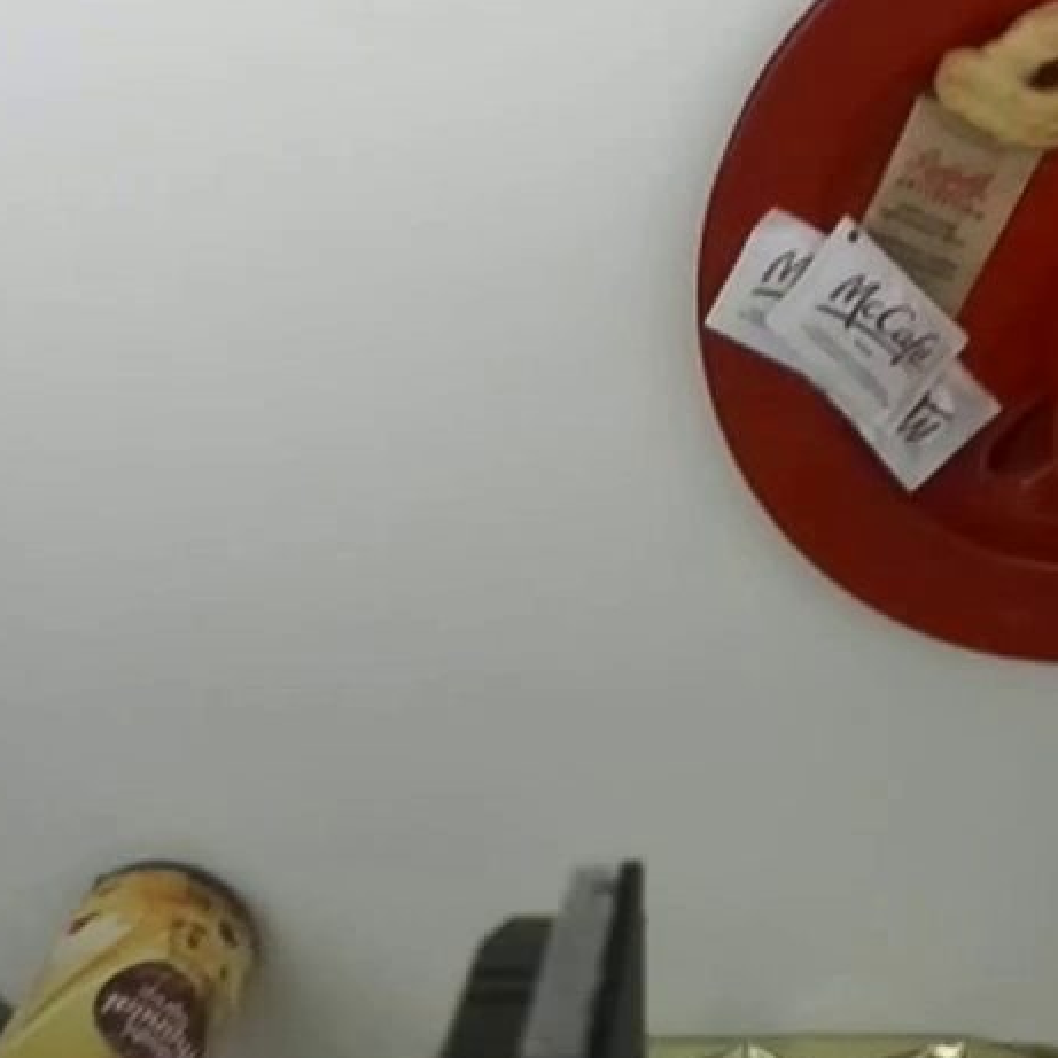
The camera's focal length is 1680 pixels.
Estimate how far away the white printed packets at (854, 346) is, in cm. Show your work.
Actual size ≈ 4.8 cm
Endpoints: (817, 392), (910, 279)
Size in the image = √((910 − 817)² + (392 − 279)²) = 146 px
Distance from the camera = focal length × actual size / size in the image = 1680 × 4.8 / 146 = 55.2 cm
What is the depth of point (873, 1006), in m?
0.746
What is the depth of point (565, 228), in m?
0.547
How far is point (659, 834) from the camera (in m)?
0.695
